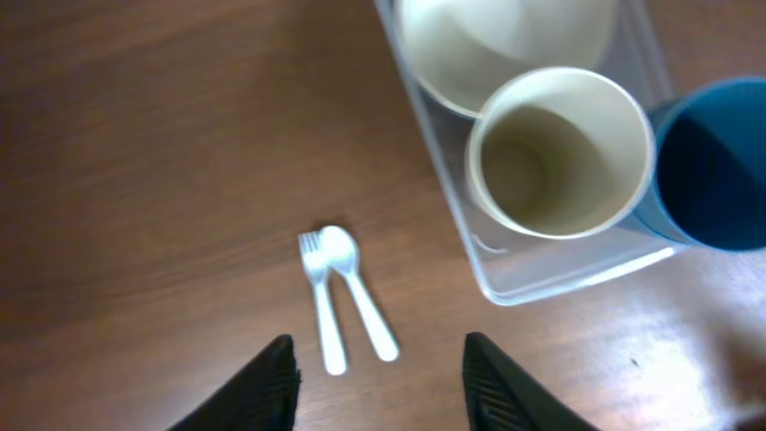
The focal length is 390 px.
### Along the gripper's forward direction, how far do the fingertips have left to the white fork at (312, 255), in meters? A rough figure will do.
0.29

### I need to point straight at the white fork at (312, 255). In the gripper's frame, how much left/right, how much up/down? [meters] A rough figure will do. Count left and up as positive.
+0.08, -0.15

